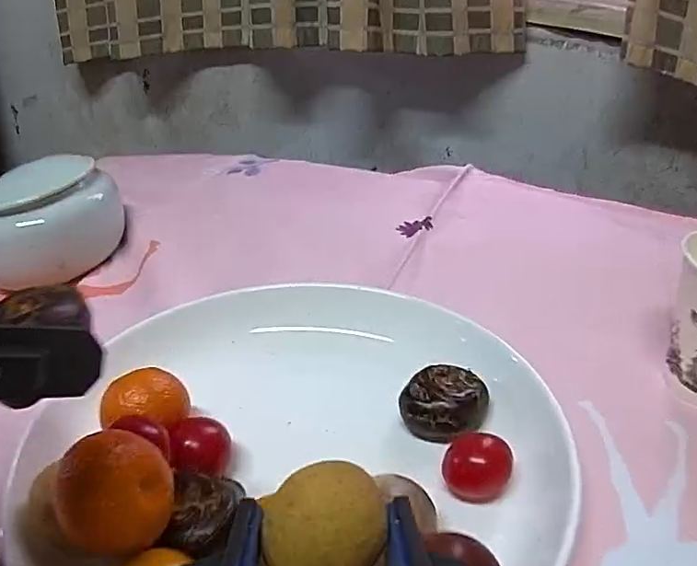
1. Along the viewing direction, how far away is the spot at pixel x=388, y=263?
0.401 metres or so.
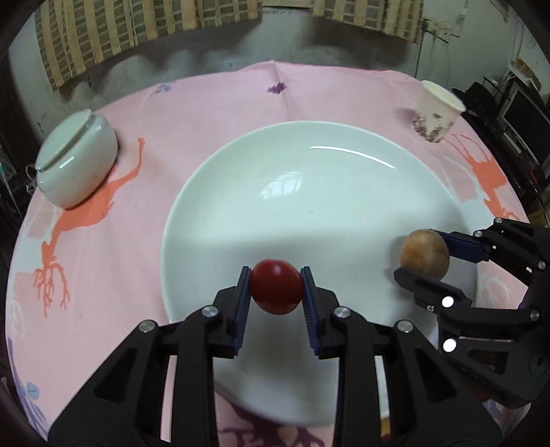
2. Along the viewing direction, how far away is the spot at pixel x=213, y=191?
0.168 metres or so.
